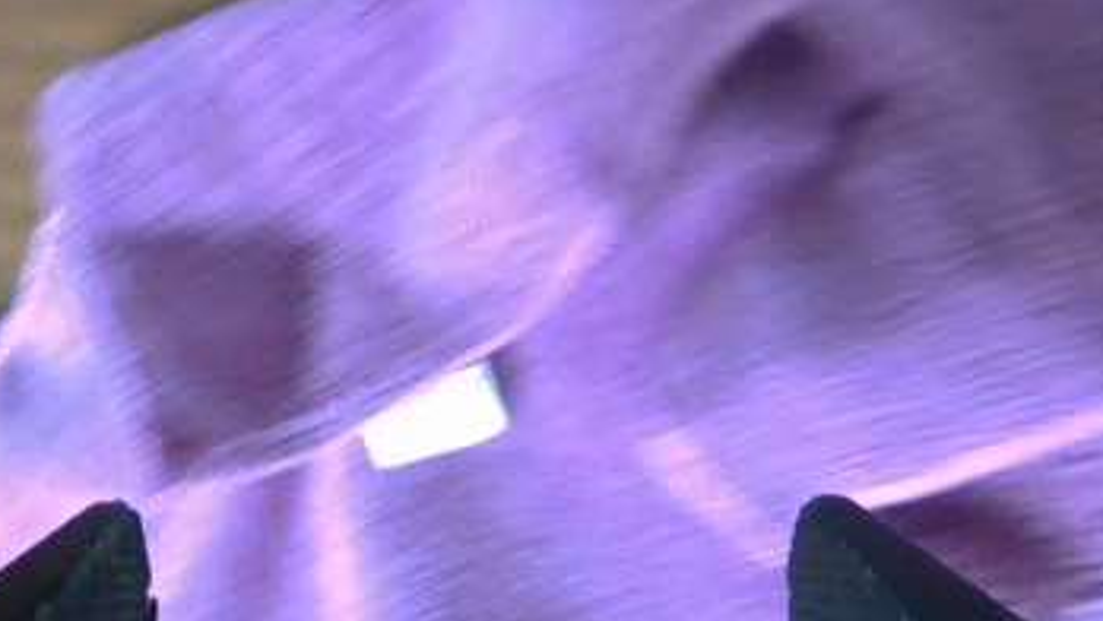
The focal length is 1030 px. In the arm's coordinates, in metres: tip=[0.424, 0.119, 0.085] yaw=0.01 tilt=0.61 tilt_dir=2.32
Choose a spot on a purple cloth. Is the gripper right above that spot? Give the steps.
Purple cloth: pixel (759, 137)
Spot straight below the gripper: (676, 413)
Error right in the picture ≈ 0.013 m
Error up in the picture ≈ 0.046 m
Picture right, in the arm's axes = (cos(yaw), sin(yaw)) = (cos(0.01), sin(0.01)) = (1.000, 0.010)
Picture up, in the arm's axes = (-sin(yaw), cos(yaw)) = (-0.010, 1.000)
Move = error right * picture right + error up * picture up = 0.013 * (1.000, 0.010) + 0.046 * (-0.010, 1.000) = (0.013, 0.046) m
Target = tip + move = (0.424, 0.119) + (0.013, 0.046) = (0.437, 0.165) m
Length of the move = sqrt(0.013^2 + 0.046^2) = 0.048 m
Lined up (within 0.02 m)? 0.048 >= 0.02, so no
